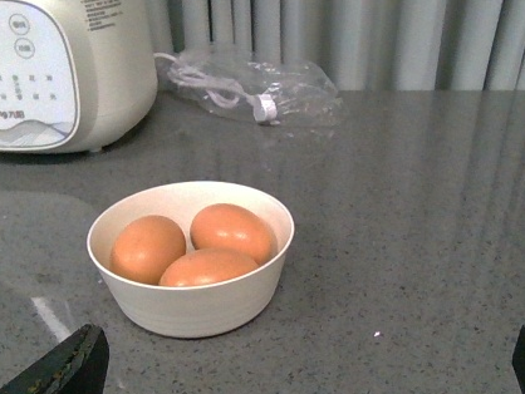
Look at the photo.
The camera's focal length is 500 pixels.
1. I need the distance from the fingertips to the egg at <147, 249>.
[A] 19.7 cm [B] 42.2 cm
[A]
